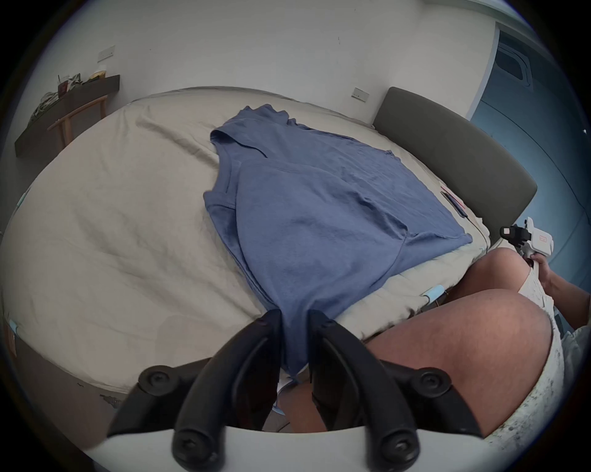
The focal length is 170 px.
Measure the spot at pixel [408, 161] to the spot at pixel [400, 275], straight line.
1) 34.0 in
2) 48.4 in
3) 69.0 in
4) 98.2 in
1
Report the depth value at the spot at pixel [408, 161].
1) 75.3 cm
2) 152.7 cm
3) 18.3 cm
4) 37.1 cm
1
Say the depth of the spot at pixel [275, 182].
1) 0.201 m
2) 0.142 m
1
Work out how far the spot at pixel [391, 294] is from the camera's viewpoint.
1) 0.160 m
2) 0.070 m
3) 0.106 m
1
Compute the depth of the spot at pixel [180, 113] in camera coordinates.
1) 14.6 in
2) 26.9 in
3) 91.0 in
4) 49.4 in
1
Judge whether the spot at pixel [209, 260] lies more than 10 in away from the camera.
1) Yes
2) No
2
